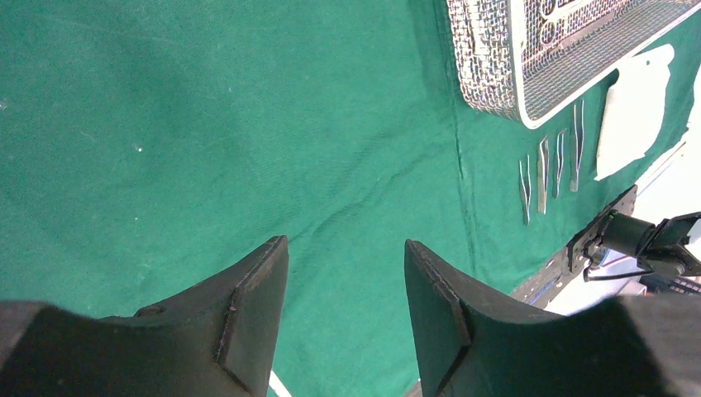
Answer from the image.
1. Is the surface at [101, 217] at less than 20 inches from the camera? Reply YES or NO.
YES
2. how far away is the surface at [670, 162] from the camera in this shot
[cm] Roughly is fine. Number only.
70
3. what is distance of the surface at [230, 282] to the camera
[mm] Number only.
93
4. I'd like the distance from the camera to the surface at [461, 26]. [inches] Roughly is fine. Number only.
11
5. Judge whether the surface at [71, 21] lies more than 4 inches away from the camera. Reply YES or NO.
YES
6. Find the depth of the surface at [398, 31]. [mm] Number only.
273
